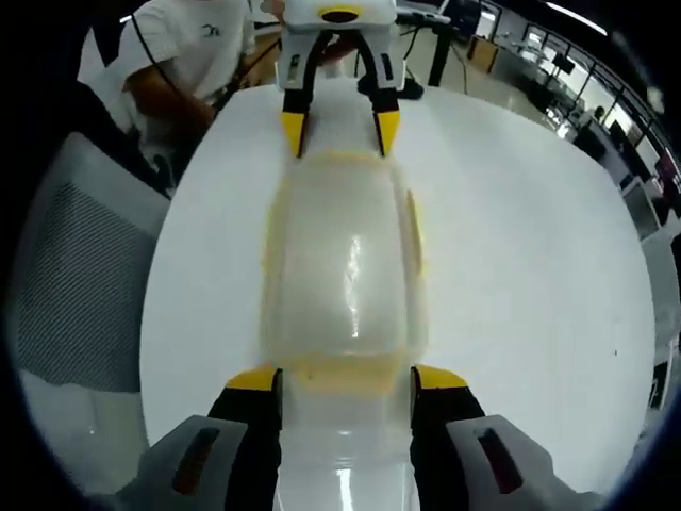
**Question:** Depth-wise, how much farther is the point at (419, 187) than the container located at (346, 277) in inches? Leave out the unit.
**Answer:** 1.3

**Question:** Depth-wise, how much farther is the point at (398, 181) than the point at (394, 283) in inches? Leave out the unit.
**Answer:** 1.5

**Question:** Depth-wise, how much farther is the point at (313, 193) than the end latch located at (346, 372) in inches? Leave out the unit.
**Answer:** 2.1

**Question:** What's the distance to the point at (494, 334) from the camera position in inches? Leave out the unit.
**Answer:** 5.6

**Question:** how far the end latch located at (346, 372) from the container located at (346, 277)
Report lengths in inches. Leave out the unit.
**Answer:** 2.6

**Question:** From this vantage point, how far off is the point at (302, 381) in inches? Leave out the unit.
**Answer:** 5.2

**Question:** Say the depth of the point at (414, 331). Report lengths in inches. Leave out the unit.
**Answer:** 5.7

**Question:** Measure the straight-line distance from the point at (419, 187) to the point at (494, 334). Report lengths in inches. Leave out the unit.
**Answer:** 5.6

